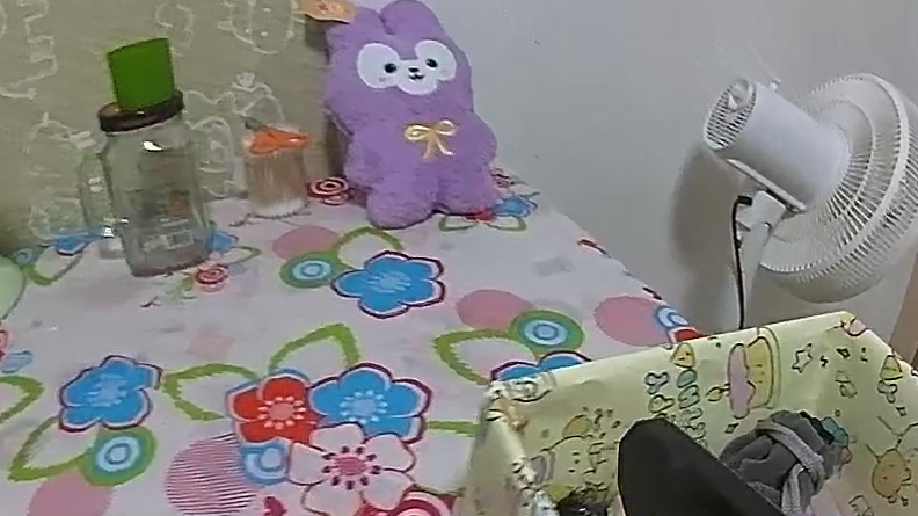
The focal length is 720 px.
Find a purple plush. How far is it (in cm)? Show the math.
Position in the image: (398, 82)
Endpoints: (345, 130), (470, 97)
Size in pixels = sqrt((470 - 345)^2 + (130 - 97)^2) = 129 px
Actual size: about 11.5 cm
Depth = focal length * actual size / size in pixels = 720 * 11.5 / 129 = 64.2 cm
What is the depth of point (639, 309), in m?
0.497
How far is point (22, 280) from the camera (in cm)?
55.4
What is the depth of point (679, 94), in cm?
81.3
